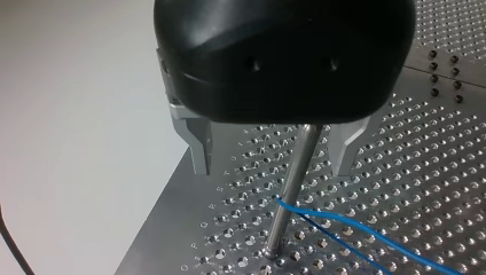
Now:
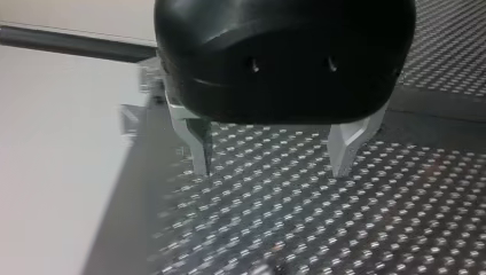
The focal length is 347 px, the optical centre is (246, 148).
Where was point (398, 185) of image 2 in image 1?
[466, 151]
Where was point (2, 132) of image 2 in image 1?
[138, 53]
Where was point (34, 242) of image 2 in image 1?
[151, 130]
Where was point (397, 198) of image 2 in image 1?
[460, 162]
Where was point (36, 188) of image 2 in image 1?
[156, 95]
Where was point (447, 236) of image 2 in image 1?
out of view
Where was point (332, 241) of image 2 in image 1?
[385, 181]
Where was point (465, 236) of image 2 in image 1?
out of view
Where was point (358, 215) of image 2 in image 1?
[416, 168]
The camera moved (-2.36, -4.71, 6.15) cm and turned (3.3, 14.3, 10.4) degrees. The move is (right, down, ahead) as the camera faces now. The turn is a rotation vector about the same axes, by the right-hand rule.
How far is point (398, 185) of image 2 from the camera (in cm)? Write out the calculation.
Same point in image 1: (466, 151)
Lens distortion: small
Without the rotation = (466, 151) rotated by (-3.3, -14.3, -10.4) degrees = (359, 142)
Shift in y = 142 − 185 = -43 px
Pixels from centre = 142 − 148 = -6 px
Depth = (focal length × move down − pixels from centre × move ahead) / shift = (347 × (-4.71) − (-6) × 6.15) / (-43) = (-1634.37 − (-36.9)) / (-43) = -1597.47 / (-43) = 37.2 cm
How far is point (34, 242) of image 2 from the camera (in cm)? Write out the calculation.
Same point in image 1: (151, 130)
Lens distortion: small
Without the rotation = (151, 130) rotated by (-3.3, -14.3, -10.4) degrees = (49, 177)
Shift in y = 177 − 242 = -65 px
Pixels from centre = 177 − 148 = 29 px
Depth = (focal length × move down − pixels from centre × move ahead) / shift = (347 × (-4.71) − 29 × 6.15) / (-65) = (-1634.37 − 178.35) / (-65) = -1812.72 / (-65) = 27.9 cm
